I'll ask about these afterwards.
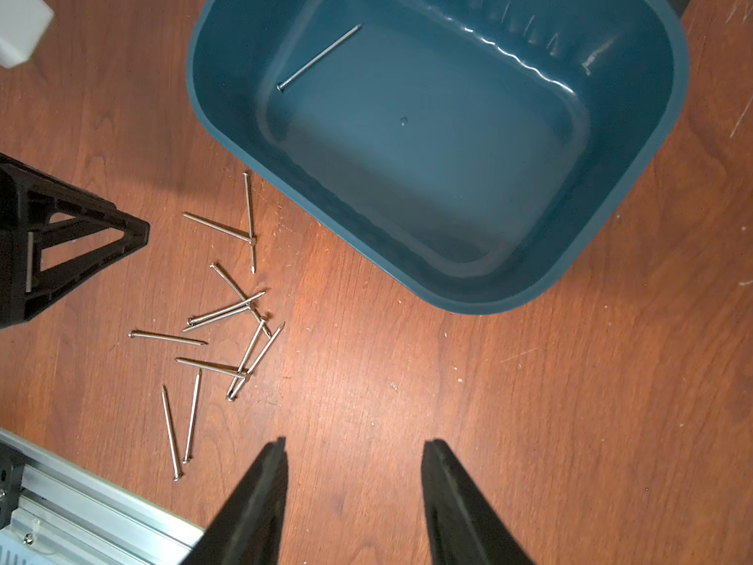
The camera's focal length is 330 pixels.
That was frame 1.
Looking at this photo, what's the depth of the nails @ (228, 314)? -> The camera is 10.3 inches from the nails @ (228, 314).
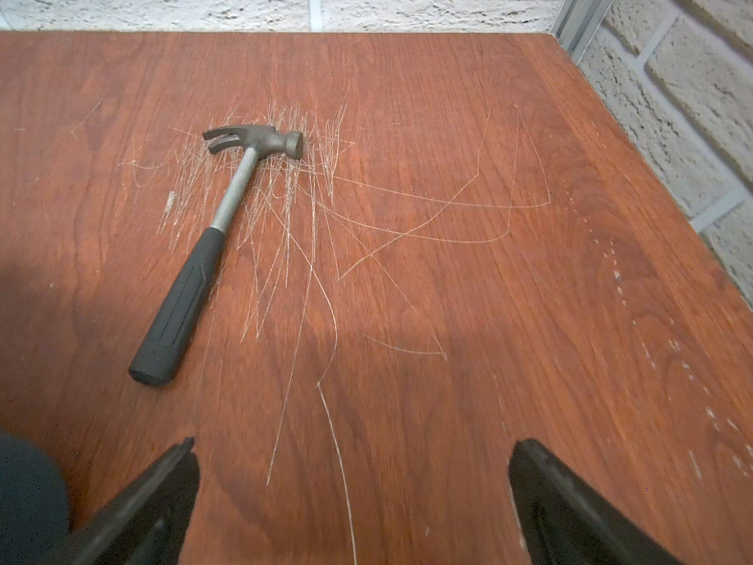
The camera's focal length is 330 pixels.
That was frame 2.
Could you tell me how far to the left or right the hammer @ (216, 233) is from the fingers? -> From here, 3.1 inches to the left.
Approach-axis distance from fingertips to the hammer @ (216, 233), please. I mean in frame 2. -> Around 4.0 inches to go.
